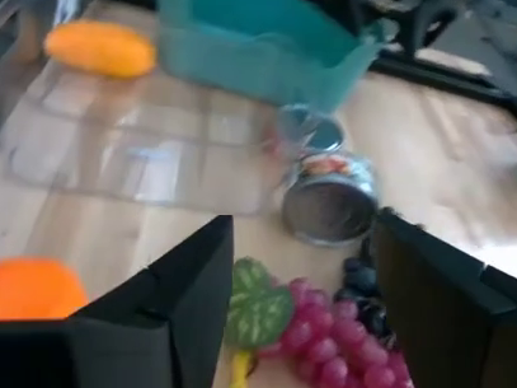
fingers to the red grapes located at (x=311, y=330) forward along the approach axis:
11 cm
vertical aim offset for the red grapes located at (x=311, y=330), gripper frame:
down: 13 cm
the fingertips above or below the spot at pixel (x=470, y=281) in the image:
above
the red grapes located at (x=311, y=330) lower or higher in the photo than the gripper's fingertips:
lower
